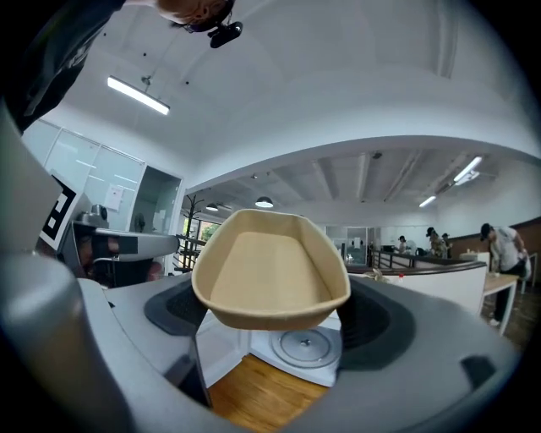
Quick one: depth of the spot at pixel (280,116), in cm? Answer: 156.0 centimeters
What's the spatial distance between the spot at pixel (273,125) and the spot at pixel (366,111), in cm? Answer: 117.3 centimeters
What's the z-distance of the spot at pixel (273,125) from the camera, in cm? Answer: 157.9 centimeters
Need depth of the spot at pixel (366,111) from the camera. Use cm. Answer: 92.2 centimeters
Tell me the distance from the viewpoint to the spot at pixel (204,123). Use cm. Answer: 237.8 centimeters
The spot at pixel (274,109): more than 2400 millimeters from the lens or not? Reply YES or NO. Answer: NO
